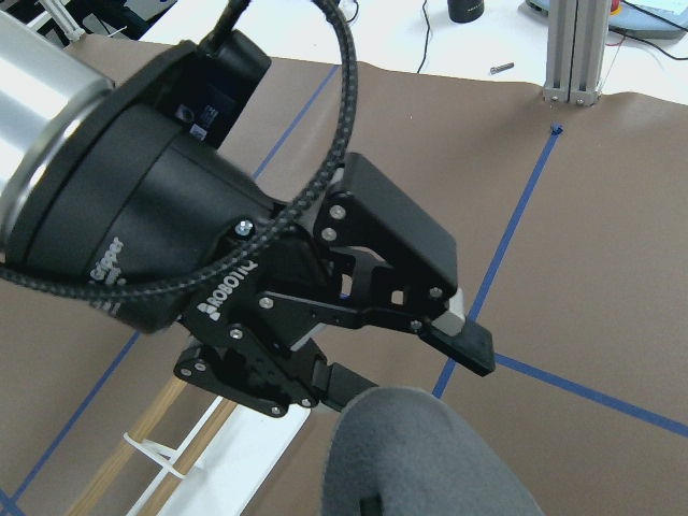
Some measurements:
In this image, the depth of point (243, 178) is roughly 19.2 cm.
Along the camera's viewing axis, point (576, 343) is 50.4 cm out.
The distance between the lens and point (25, 266) is 17.5 cm.
The z-distance from the camera to point (654, 296) is 50.7 cm.
Seen from the camera, point (39, 159) lies at a depth of 16.4 cm.
Depth comparison of point (131, 315) and point (219, 497): the farther is point (219, 497).
